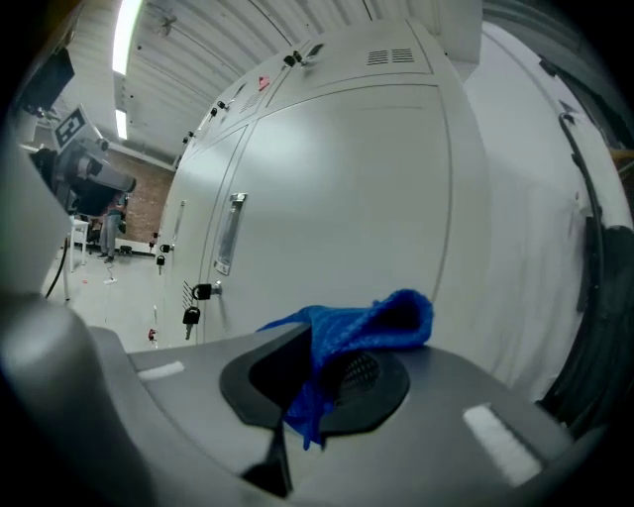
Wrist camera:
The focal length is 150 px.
point [221, 254] camera range ... 7.4 inches
how much farther point [306, 185] is than point [372, 274] ... 1.3 inches
point [429, 275] camera depth ... 3.4 inches
deeper of point [271, 157] and point [257, 126] ... point [257, 126]
point [242, 124] distance to camera ... 8.9 inches
